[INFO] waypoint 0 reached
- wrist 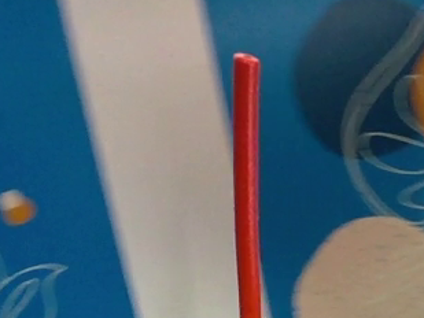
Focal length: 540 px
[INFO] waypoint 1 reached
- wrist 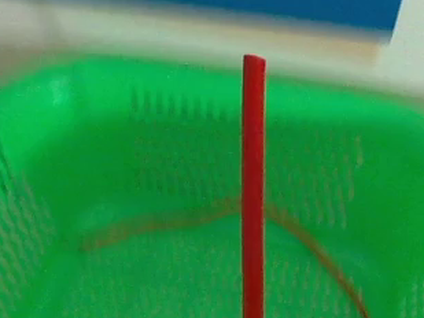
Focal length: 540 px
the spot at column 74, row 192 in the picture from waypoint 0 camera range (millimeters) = 514
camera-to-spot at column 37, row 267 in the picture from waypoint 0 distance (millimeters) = 514
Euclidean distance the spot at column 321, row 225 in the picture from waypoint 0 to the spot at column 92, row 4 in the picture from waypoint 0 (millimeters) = 300
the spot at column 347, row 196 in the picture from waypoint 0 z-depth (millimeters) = 525
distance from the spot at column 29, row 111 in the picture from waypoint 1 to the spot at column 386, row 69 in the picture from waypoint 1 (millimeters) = 185
